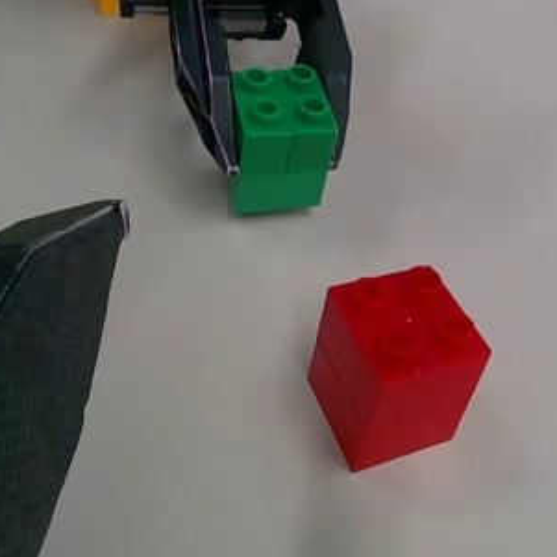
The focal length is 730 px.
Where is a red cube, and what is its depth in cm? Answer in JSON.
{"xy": [402, 358], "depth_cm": 16.9}
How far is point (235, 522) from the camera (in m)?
0.169
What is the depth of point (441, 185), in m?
0.287
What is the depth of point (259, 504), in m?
0.173
